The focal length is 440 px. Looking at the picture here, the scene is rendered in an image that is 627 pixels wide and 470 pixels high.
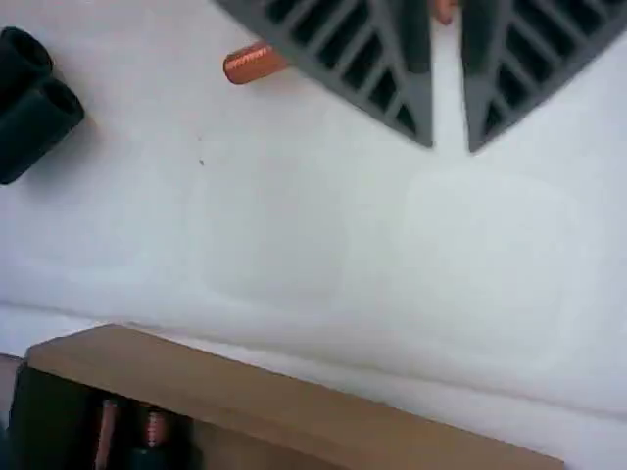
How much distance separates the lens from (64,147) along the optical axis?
0.218 metres

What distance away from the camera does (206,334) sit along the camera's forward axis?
0.720 ft

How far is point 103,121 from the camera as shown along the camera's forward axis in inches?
8.66

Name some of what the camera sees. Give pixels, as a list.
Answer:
- cardboard box (295, 412)

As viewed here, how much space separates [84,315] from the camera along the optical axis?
216mm

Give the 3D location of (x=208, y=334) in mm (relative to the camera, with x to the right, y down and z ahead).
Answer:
(-47, 52, 219)

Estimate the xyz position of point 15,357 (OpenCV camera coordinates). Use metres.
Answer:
(-0.134, 0.060, 0.208)

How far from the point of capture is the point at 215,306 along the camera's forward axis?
220mm

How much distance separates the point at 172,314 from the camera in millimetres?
221

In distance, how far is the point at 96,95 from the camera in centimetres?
21.8

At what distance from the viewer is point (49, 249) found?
21.7cm
